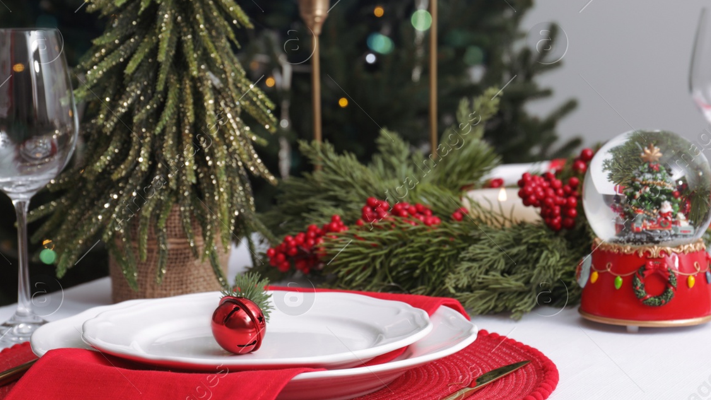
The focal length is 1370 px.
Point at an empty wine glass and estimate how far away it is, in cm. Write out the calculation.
Position in the image: (16, 135)
Edge pixels: (13, 344), (19, 29)
Size in the image = sqrt((19 - 13)**2 + (344 - 29)**2) = 315 px
True size ~ 22.5 cm
Depth = focal length * true size / size in the image = 1370 * 22.5 / 315 = 97.9 cm
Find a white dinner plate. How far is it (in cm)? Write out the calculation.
Position in the image: (307, 382)
Edge pixels: (31, 342), (467, 346)
Size in the image = sqrt((467 - 31)**2 + (346 - 342)**2) = 436 px
True size ~ 27.2 cm
Depth = focal length * true size / size in the image = 1370 * 27.2 / 436 = 85.5 cm
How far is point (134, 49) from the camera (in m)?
1.087
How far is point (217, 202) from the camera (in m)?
1.084
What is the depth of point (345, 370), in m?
0.815
